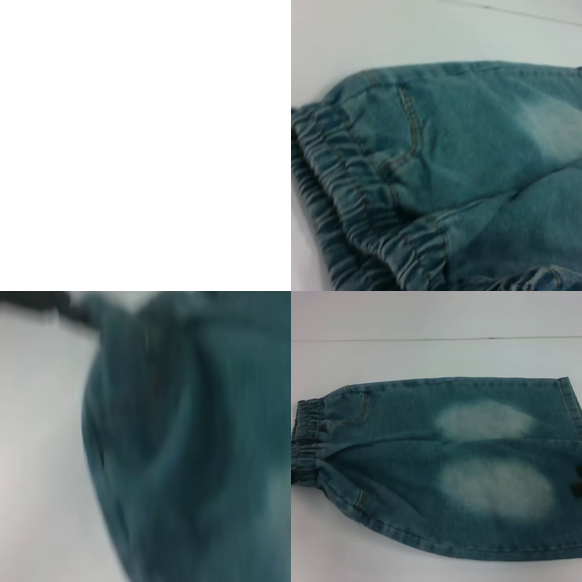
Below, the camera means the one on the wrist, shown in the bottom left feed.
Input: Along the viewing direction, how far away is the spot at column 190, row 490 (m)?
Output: 0.448 metres.
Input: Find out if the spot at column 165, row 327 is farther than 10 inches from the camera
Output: Yes.
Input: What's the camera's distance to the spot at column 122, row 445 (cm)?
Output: 52.3 centimetres.
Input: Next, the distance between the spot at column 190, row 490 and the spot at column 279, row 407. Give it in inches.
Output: 3.4 inches.
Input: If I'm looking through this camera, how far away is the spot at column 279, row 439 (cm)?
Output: 42.2 centimetres.
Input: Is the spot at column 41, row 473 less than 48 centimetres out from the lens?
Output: No.
